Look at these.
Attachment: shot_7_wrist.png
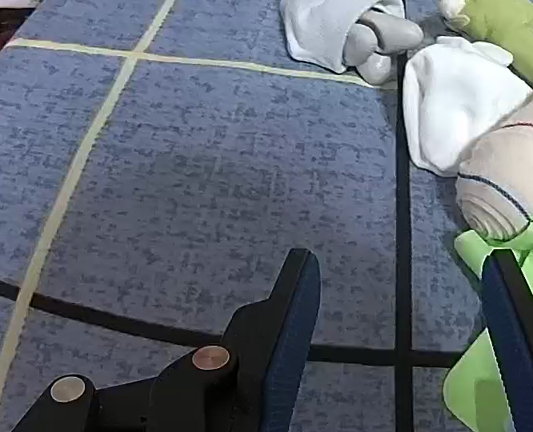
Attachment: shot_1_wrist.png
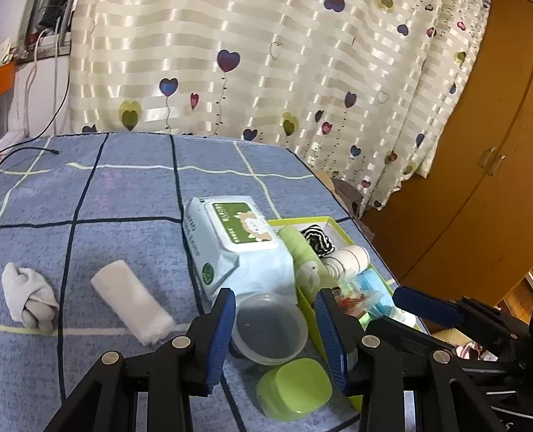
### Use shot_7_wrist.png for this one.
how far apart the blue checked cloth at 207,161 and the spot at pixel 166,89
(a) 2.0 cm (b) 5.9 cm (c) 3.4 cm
b

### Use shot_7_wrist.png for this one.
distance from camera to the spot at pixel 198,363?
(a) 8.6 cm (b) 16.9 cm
a

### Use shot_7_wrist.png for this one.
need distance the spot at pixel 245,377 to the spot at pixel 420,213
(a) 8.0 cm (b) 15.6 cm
b

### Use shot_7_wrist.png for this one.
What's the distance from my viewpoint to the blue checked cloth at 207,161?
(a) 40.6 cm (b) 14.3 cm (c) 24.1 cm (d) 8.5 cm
c

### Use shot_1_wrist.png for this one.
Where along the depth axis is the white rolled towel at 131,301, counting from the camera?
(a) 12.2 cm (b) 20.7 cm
b

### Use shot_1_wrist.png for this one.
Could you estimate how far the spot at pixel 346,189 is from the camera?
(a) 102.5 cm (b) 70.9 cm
a

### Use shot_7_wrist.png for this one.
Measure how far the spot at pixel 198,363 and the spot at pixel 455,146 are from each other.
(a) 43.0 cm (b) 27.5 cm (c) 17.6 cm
c

